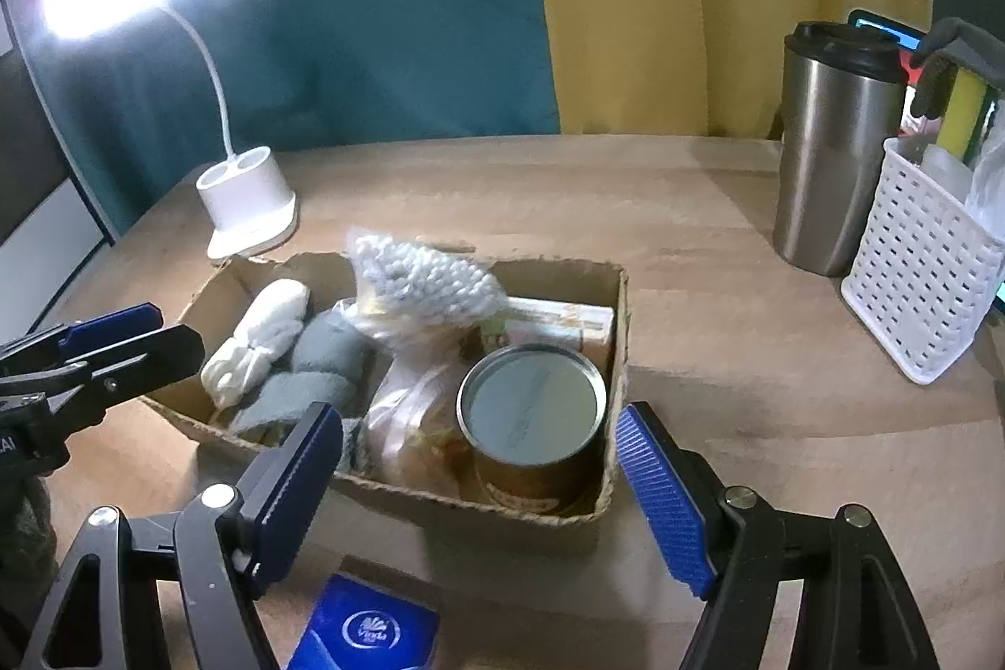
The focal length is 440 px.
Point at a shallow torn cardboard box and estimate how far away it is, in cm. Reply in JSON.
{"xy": [619, 313], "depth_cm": 18.7}
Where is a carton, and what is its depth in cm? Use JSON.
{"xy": [561, 324], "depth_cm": 20.2}
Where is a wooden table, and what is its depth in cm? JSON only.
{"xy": [702, 378], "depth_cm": 22.0}
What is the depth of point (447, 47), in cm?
41.5
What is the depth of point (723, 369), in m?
0.220
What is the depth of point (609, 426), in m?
0.147
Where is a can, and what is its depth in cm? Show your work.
Position in the image: (532, 429)
Edges: (456, 413), (602, 440)
Span in the image = sqrt((602 - 456)**2 + (440 - 413)**2) = 148 px
True span ~ 5.4 cm
Distance = focal length * true span / span in the image = 440 * 5.4 / 148 = 16.1 cm
